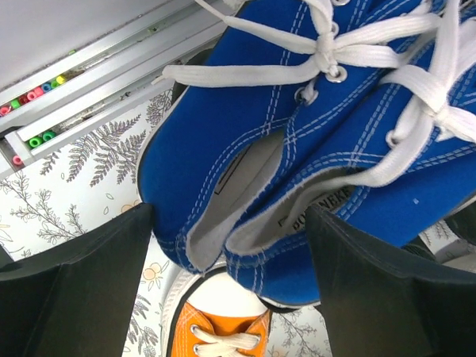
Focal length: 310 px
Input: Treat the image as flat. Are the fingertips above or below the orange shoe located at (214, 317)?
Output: In the image, the fingertips are above the orange shoe located at (214, 317).
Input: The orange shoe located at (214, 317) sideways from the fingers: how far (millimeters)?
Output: Approximately 12 millimeters to the left.
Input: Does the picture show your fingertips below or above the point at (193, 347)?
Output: In the picture, the fingertips are above the point at (193, 347).
